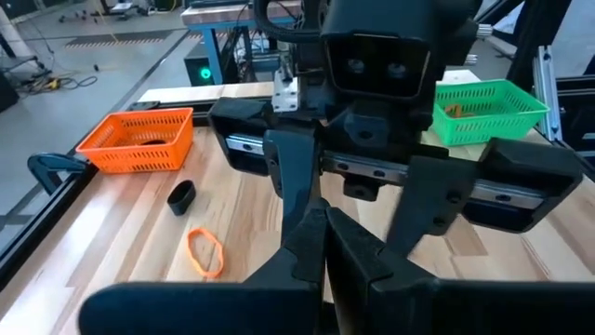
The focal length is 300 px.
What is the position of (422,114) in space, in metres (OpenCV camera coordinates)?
(0.060, -0.027, 0.146)

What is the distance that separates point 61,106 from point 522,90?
346.6cm

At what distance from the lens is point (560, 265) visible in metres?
0.309

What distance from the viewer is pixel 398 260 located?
6.7cm

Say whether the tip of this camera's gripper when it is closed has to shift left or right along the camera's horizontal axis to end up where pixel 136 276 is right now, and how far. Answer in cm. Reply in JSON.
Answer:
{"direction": "left", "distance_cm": 19.3}

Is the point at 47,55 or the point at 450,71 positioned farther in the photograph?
the point at 47,55

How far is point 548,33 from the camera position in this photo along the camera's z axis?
1.535 ft

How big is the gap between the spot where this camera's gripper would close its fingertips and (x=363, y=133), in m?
0.061

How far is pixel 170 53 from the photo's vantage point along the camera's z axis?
365.0cm

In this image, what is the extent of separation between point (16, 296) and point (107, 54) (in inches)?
172.39

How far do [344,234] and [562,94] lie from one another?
2.177ft

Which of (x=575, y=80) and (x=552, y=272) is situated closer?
(x=552, y=272)

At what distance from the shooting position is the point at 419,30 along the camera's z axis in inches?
4.41

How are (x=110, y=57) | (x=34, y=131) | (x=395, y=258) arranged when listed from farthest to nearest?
(x=110, y=57) → (x=34, y=131) → (x=395, y=258)

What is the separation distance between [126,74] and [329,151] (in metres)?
3.740

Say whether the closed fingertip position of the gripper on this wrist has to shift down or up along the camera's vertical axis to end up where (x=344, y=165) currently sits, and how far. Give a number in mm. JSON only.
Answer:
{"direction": "up", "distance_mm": 22}

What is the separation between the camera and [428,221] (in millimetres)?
144

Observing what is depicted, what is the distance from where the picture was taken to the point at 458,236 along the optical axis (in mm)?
345

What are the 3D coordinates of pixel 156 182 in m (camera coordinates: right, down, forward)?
(-0.219, 0.020, 0.460)

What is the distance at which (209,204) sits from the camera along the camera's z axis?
16.41 inches

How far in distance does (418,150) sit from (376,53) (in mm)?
58

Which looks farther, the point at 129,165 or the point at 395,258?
the point at 129,165

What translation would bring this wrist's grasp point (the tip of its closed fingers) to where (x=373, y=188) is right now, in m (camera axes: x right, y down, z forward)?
(0.034, -0.008, 0.069)

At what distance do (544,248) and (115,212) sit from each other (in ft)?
1.744

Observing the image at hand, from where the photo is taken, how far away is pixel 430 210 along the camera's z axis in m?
0.141

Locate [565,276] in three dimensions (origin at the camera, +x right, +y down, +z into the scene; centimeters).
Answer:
(26.8, 10.7, 30.0)

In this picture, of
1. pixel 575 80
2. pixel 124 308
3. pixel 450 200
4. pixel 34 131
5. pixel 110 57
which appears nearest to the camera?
pixel 124 308
